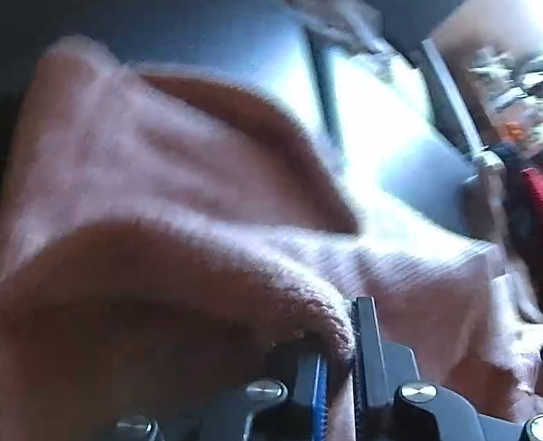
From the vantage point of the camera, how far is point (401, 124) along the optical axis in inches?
19.50

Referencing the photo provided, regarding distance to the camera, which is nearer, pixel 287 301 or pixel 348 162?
pixel 287 301

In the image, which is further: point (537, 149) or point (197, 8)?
point (537, 149)

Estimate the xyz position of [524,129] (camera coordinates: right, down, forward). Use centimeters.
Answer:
(90.2, -32.3, 129.4)

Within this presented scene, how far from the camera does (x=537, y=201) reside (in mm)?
522

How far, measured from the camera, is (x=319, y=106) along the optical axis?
368mm

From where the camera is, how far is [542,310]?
21.18 inches

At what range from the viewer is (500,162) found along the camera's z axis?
56.4cm

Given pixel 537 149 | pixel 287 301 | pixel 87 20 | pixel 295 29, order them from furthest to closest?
pixel 537 149, pixel 295 29, pixel 87 20, pixel 287 301

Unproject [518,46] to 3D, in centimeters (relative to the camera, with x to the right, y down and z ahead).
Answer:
(91.3, -65.9, 129.5)

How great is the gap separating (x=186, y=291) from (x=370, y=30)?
80.4 centimetres

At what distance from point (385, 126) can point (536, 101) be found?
1.221m

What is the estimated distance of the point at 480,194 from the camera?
1.886 ft

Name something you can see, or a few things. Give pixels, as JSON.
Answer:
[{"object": "pink knitted sweater", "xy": [146, 231]}]

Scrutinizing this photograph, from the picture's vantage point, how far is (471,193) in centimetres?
59.1

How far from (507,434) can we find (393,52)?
93.1 centimetres

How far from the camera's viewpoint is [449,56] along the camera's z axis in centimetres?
129.9

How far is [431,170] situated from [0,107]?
18.63 inches
